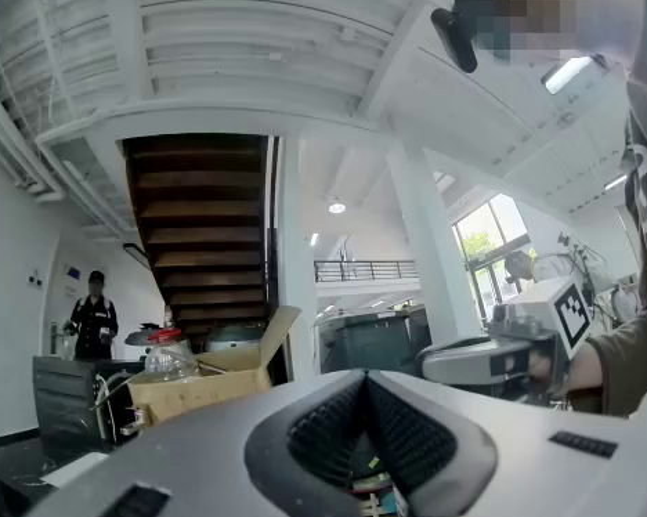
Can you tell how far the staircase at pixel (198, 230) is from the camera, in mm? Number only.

2079

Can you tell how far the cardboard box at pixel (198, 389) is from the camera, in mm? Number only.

632

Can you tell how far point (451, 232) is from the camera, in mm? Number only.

1250

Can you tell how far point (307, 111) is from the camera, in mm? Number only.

1380

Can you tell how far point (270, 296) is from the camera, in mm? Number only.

2644

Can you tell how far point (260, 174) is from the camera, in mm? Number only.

1881

